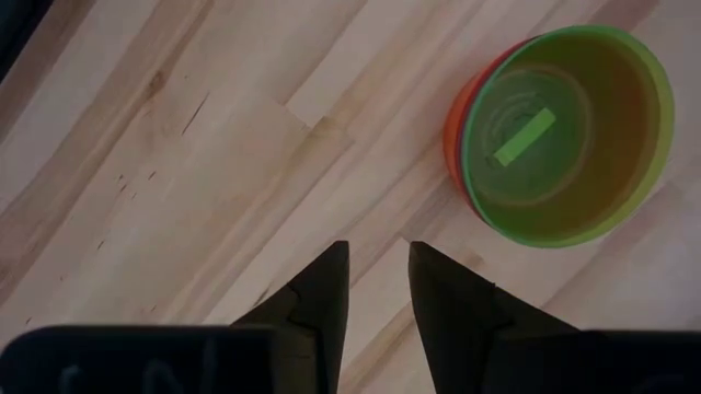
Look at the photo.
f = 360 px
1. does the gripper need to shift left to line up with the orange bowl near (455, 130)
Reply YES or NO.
NO
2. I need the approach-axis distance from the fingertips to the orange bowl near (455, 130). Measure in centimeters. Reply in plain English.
The remaining forward travel before the fingers are even with the orange bowl near (455, 130) is 10.3 cm.
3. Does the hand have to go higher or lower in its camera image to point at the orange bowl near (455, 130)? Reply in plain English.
Judging by the wrist camera, the tool tip reaches alignment with the orange bowl near (455, 130) by moving up.
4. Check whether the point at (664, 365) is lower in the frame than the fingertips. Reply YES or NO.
YES.
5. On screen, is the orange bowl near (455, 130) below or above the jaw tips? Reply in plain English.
In the photo, the orange bowl near (455, 130) is above the jaw tips.
